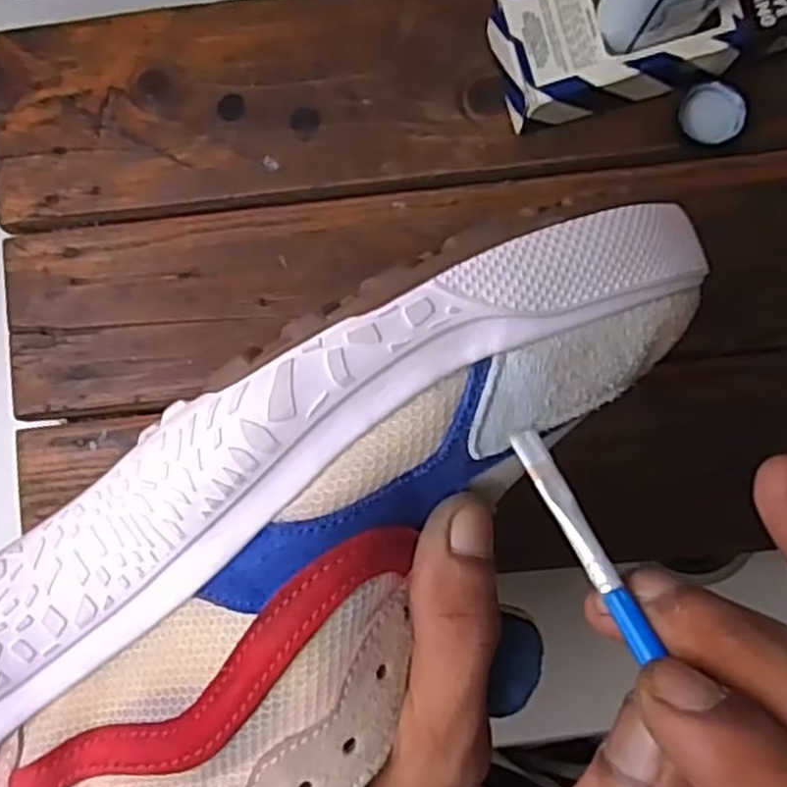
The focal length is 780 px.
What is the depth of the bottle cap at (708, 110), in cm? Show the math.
Edge pixels: (677, 114), (747, 114)
Actual span ≈ 3.2 cm
Span in pixels = 747 - 677 = 70 px
Distance from the camera = focal length · actual span / span in pixels = 780 · 3.2 / 70 = 35.7 cm
